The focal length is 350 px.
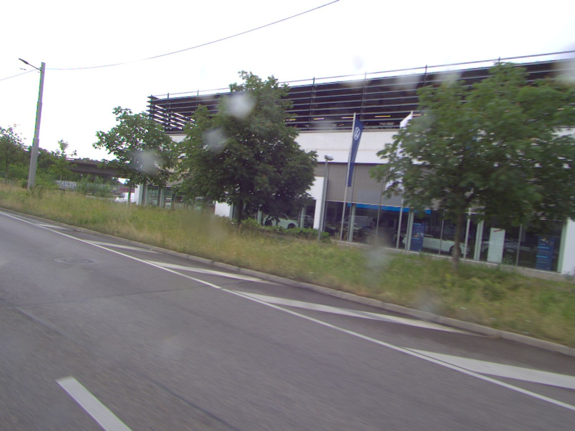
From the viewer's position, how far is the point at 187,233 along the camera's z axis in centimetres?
1307

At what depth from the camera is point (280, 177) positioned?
15.8m

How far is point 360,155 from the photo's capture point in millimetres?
27079

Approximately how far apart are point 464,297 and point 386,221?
127 ft

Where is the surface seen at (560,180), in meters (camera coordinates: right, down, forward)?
(8.00, -0.99, 9.91)

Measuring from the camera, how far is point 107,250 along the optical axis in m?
10.1

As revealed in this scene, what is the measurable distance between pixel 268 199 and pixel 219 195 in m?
4.09

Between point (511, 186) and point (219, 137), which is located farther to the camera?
point (219, 137)

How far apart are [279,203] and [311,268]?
693cm

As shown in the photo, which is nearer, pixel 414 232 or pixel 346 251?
pixel 346 251

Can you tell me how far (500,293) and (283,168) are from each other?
937 centimetres

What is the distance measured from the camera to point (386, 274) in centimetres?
917

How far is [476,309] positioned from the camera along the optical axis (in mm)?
6765

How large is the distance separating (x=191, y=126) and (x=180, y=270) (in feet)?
36.4

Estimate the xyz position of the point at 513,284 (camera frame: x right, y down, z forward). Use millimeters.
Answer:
(6029, 1790, 9050)

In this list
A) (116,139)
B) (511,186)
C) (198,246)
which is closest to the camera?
(511,186)

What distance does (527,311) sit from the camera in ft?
21.9

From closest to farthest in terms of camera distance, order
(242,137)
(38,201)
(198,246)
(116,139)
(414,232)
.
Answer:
1. (198,246)
2. (242,137)
3. (38,201)
4. (116,139)
5. (414,232)

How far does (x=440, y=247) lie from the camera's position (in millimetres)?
25346

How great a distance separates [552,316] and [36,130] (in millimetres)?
38199

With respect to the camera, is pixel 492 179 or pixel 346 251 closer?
pixel 492 179

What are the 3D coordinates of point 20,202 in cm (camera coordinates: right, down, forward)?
(-1359, -64, 1908)

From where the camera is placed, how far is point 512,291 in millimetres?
8670
